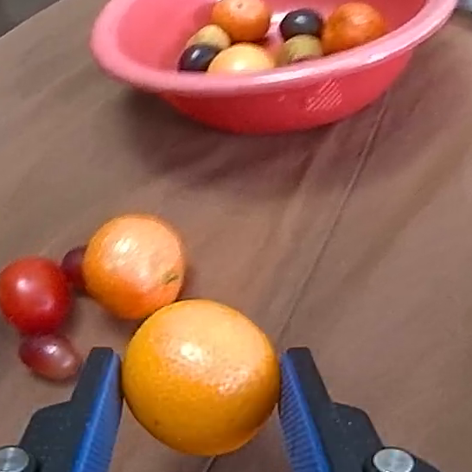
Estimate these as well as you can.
Of the two, the tangerine at 352,24 and the tomato at 30,290, the farther is the tangerine.
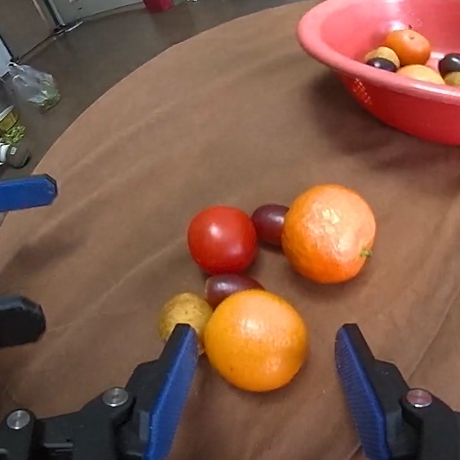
Of the two, the tangerine at 255,337 and the red bowl, the farther is the red bowl.
